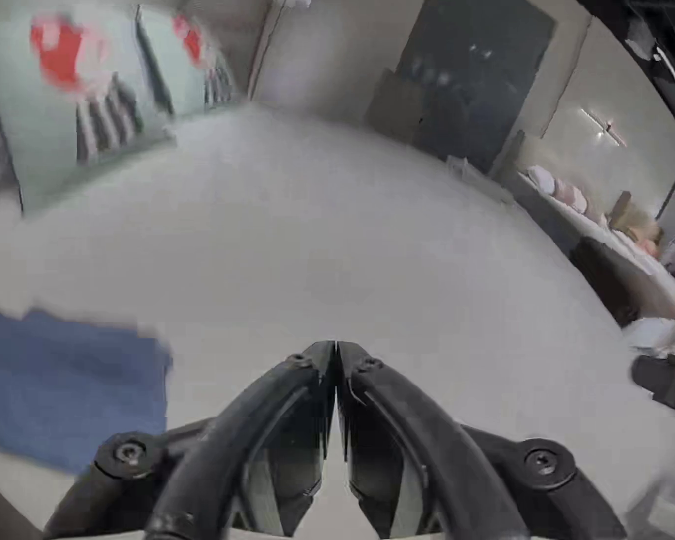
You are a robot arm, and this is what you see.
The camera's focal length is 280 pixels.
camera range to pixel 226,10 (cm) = 123.3
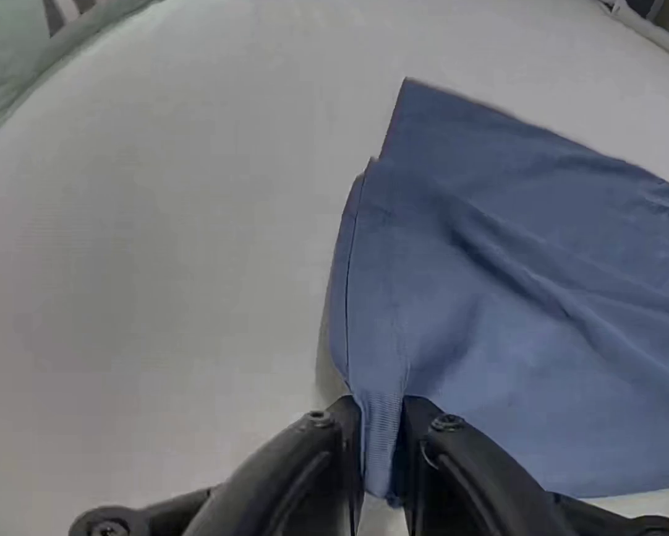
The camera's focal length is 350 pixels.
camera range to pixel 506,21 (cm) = 41.6
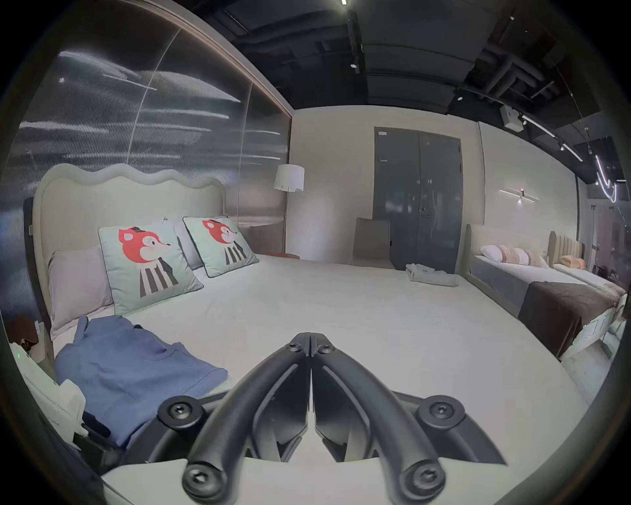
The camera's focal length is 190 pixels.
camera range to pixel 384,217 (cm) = 261.9
